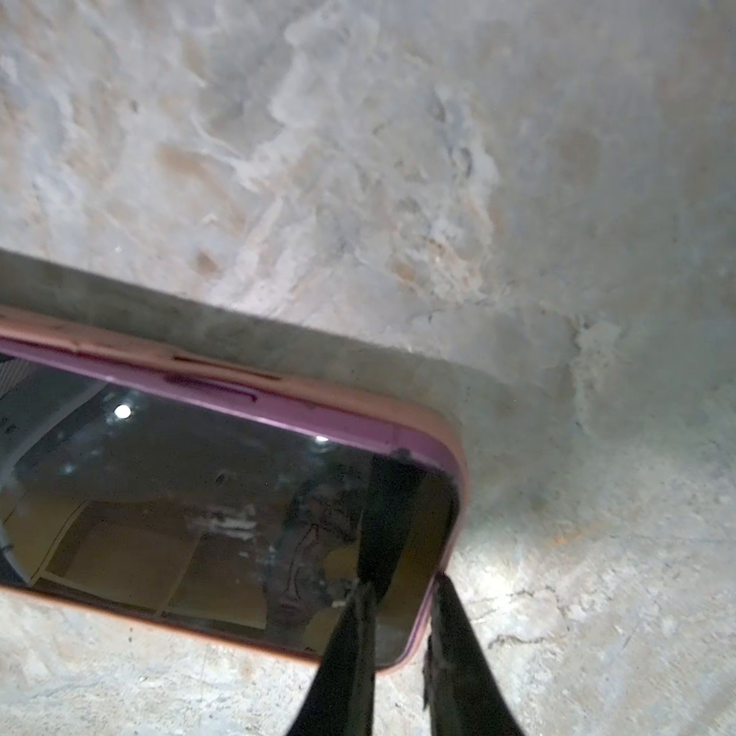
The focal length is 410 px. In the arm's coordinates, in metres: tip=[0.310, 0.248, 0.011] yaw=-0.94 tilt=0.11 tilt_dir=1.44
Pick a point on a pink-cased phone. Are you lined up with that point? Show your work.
Pink-cased phone: at (381, 425)
Where the gripper would land: (396, 594)
Gap right in the picture: about -0.003 m
Gap up in the picture: about 0.042 m
Picture right, in the arm's axes = (cos(yaw), sin(yaw)) = (cos(-0.94), sin(-0.94)) = (0.590, -0.808)
Picture up, in the arm's axes = (-sin(yaw), cos(yaw)) = (0.808, 0.590)
Move = gap right * picture right + gap up * picture up = -0.003 * (0.590, -0.808) + 0.042 * (0.808, 0.590) = (0.032, 0.027) m
Goal = tip + move = (0.310, 0.248) + (0.032, 0.027) = (0.342, 0.275) m
Distance to move = sqrt(0.032^2 + 0.027^2) = 0.042 m
Lined up (within 0.02 m)? 0.042 >= 0.02, so no
